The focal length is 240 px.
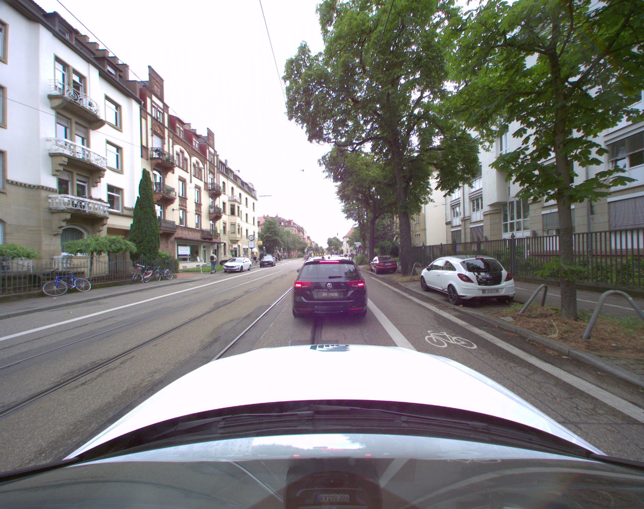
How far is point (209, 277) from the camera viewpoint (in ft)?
63.5

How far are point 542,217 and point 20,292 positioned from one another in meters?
27.9

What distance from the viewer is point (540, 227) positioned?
16.5 m

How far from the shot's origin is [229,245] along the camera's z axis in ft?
138

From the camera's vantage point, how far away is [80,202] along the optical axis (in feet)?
51.3

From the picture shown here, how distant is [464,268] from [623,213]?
1175 centimetres

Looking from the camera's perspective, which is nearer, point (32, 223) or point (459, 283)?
point (459, 283)

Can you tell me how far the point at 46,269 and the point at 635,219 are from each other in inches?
1253

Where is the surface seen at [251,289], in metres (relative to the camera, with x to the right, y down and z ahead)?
(-3.46, 1.64, 11.04)

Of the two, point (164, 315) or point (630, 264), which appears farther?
point (630, 264)

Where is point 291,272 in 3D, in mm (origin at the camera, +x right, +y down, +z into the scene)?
(-3236, 1715, 22158)

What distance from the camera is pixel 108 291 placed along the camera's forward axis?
440 inches

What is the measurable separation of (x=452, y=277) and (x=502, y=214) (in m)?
17.9

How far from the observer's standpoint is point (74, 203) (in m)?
16.0

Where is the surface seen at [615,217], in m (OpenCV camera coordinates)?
(14.66, -1.78, 12.23)

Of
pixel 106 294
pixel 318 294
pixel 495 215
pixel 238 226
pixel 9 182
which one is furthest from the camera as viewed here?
pixel 238 226

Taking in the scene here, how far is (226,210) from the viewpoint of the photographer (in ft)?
137

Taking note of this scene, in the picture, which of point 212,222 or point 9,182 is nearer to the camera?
point 9,182

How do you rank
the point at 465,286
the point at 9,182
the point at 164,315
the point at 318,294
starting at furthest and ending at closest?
the point at 9,182, the point at 465,286, the point at 164,315, the point at 318,294

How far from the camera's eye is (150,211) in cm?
1619

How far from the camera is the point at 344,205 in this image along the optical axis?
34290 mm

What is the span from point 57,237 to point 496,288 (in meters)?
23.4

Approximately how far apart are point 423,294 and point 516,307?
10.9 ft
